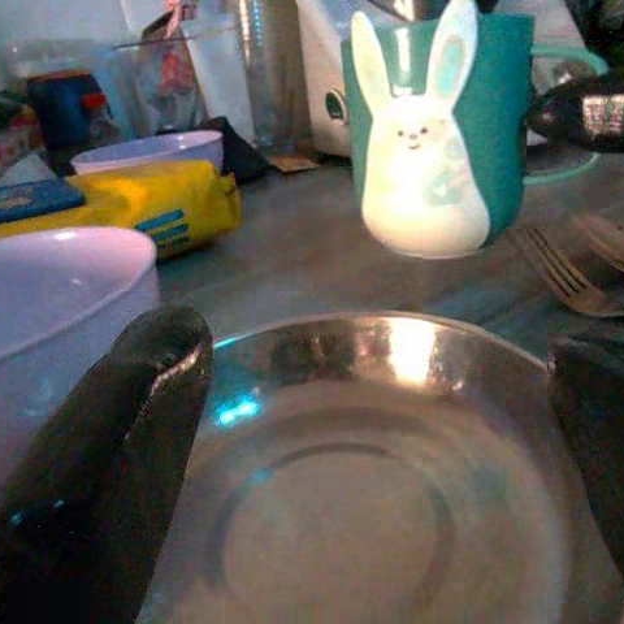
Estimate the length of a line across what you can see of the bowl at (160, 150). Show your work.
True size ~ 14.1 cm
Opposite edges: (80, 154), (222, 148)
Size in the image = sqrt((222 - 80)**2 + (154 - 148)**2) = 142 px
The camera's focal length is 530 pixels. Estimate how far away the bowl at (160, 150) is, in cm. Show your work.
Depth = focal length * true size / size in the image = 530 * 14.1 / 142 = 52.6 cm
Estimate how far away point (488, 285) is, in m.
0.29
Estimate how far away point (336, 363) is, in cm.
20.6
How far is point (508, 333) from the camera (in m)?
0.24
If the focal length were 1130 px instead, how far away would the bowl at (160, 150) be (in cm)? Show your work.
Depth = focal length * true size / size in the image = 1130 * 14.1 / 142 = 112.2 cm
